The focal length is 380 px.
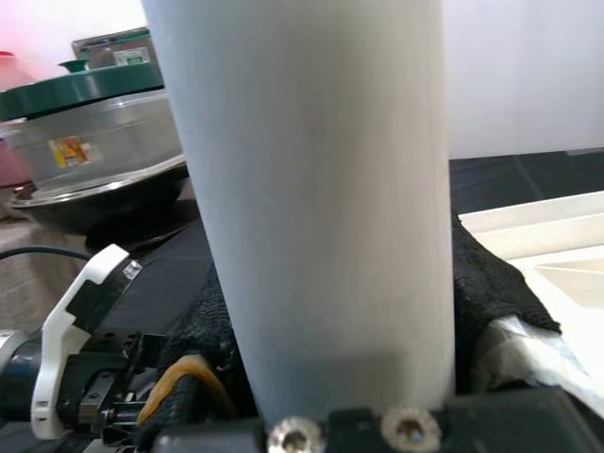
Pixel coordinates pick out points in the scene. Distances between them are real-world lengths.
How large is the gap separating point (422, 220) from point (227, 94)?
36mm

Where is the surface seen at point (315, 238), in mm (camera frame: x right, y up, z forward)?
(2, -2, 58)

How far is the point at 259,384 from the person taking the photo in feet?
0.20

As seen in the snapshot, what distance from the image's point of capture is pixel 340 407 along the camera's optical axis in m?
0.06

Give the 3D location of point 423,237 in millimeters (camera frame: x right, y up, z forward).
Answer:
(20, -2, 61)

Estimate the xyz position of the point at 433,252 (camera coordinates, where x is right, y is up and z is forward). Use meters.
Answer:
(0.021, -0.005, 0.062)

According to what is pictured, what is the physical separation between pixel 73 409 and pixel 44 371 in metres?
0.03

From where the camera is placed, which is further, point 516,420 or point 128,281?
point 128,281

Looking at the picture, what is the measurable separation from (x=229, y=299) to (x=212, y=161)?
0.072 ft

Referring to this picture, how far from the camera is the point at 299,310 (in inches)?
2.28

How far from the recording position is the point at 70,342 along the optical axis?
22.0 centimetres

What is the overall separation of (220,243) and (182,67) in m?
0.03

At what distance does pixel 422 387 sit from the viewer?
0.06 meters

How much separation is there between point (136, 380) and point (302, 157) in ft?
0.79

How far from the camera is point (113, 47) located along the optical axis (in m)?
0.80

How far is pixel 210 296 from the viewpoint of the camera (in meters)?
0.07

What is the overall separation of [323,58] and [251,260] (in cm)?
3.1

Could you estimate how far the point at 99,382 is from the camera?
22.0 centimetres

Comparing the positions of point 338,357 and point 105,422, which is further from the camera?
point 105,422

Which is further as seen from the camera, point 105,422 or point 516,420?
point 105,422

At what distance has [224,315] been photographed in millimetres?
66
